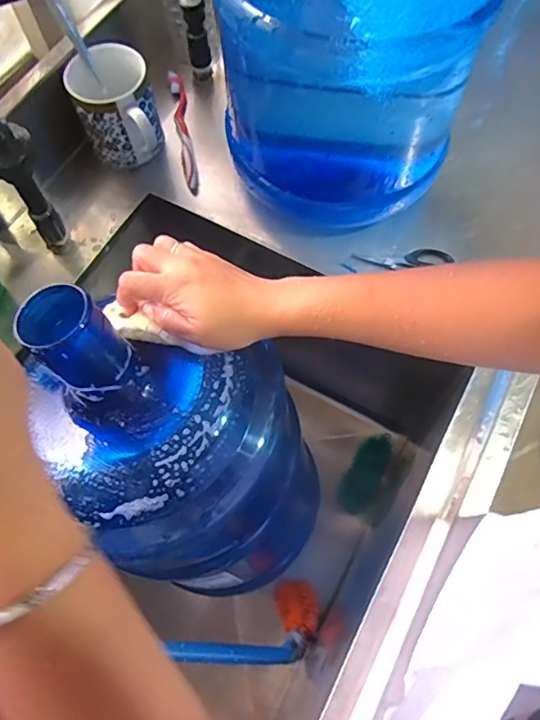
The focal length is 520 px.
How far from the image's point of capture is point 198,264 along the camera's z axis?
41.5cm

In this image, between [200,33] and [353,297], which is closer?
[353,297]

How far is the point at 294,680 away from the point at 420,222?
65.1 cm

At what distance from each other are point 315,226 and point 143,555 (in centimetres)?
38.5

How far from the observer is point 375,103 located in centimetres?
53.1

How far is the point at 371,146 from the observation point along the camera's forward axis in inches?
22.83

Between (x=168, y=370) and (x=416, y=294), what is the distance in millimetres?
200

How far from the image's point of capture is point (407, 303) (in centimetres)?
37.6

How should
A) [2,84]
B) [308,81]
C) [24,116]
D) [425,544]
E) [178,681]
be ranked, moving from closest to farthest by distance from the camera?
[178,681] → [425,544] → [308,81] → [24,116] → [2,84]

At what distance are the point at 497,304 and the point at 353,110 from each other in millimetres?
298

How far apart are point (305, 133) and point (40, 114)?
311 millimetres

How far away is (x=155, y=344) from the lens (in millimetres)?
431

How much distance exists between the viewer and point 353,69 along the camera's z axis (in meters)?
0.504

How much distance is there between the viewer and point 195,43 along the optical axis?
2.184ft

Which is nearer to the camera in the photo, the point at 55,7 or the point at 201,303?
the point at 201,303

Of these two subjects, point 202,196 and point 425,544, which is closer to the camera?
point 425,544

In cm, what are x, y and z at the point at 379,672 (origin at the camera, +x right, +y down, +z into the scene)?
(9.0, 25.8, 43.1)

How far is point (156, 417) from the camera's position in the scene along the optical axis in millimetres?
402

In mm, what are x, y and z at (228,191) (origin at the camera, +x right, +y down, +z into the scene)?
(-51, -208, 646)

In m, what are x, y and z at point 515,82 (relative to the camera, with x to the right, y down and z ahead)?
(0.327, -0.370, 0.697)

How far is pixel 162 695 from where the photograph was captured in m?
0.233

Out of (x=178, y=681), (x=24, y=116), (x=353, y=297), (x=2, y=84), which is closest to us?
(x=178, y=681)

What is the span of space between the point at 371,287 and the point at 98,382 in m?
0.211
